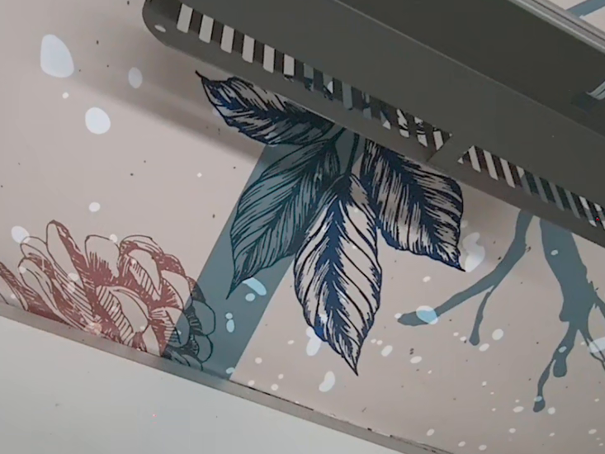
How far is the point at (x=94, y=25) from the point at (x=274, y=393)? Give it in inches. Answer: They're about 17.3 in apart.
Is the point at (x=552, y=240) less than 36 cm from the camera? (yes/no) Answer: No.
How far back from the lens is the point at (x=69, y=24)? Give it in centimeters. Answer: I'd estimate 44.4 cm.
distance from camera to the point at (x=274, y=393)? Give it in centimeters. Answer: 68.1 cm.
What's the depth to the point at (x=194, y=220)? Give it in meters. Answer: Roughly 0.555 m from the viewpoint.
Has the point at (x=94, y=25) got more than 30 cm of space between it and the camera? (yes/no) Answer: Yes.
